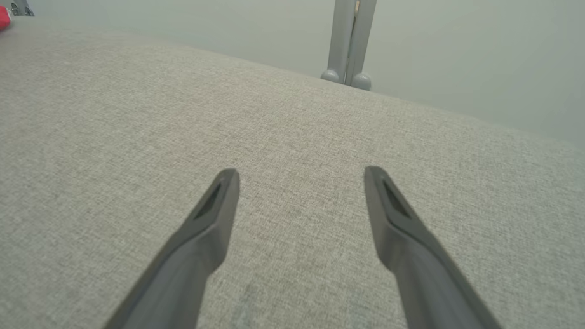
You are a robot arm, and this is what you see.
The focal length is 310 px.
* **the spot at (290, 251) range from camera:** 15.8 centimeters
* **depth separation the grey fabric-covered bench located at (42, 133) to the spot at (553, 112):** 30.5 centimeters
* **the spot at (477, 45) distance from viewpoint:** 51.4 centimeters
